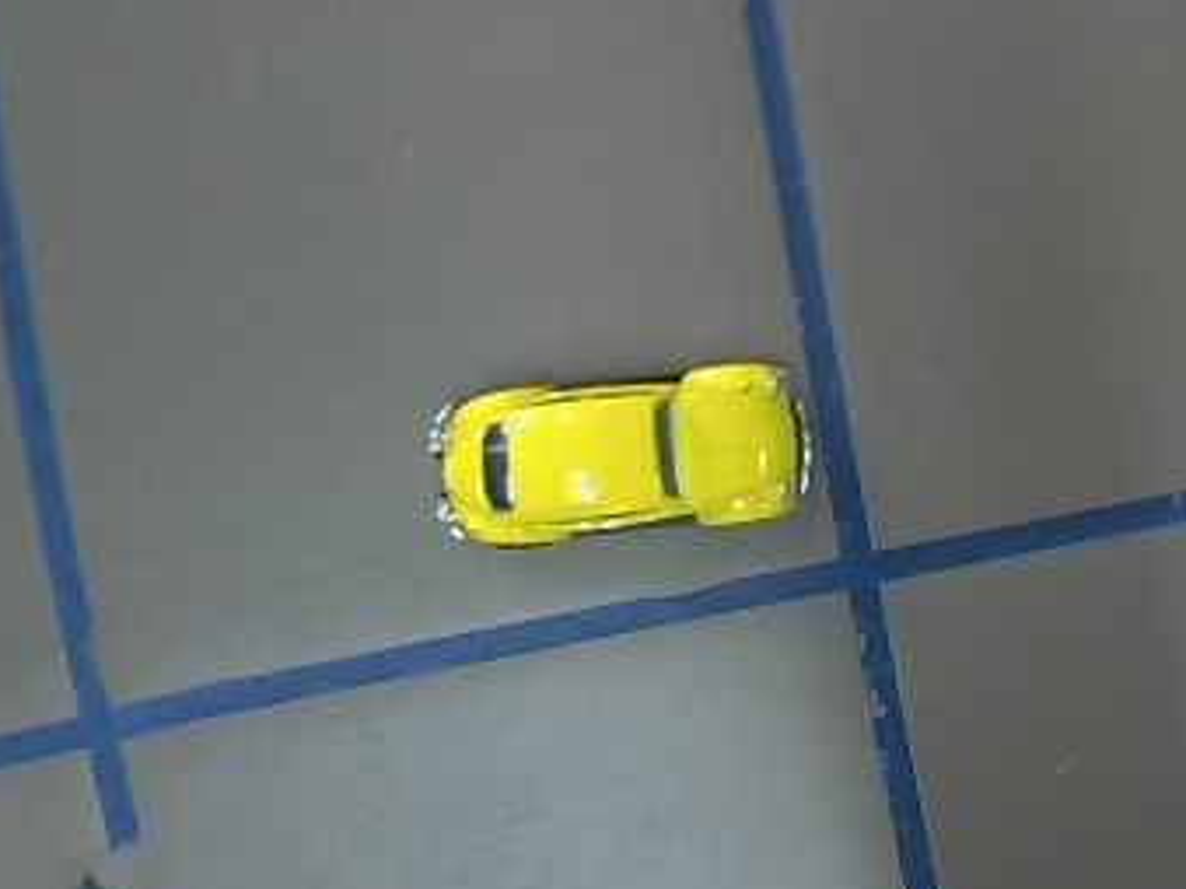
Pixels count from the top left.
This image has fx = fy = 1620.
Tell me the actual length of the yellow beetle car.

roughly 10.5 centimetres

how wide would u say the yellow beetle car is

roughly 4.0 centimetres

